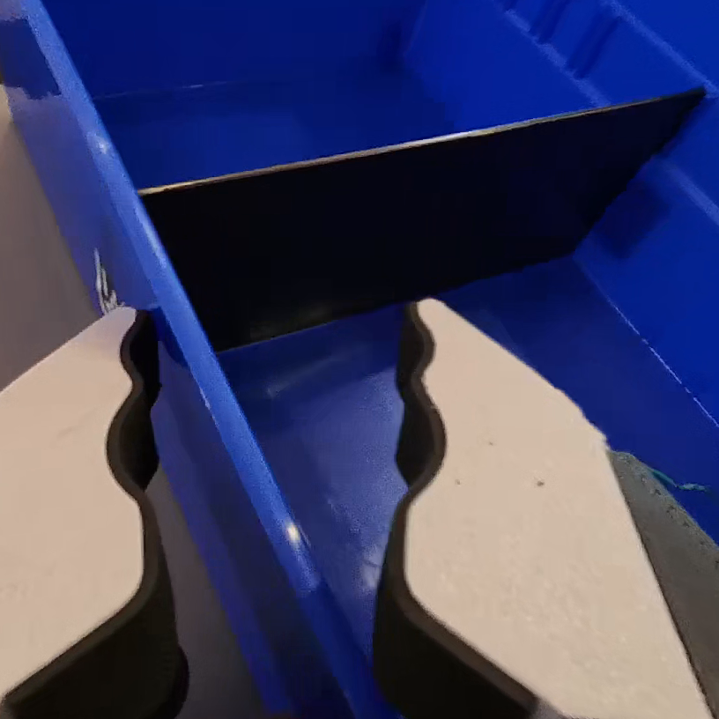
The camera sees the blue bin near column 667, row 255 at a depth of 26.5cm.
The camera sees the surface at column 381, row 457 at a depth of 21.7cm.
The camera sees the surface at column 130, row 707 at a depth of 7.0cm.
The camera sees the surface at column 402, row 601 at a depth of 7.2cm.
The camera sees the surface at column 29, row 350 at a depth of 20.7cm.
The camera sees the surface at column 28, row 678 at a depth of 6.1cm.
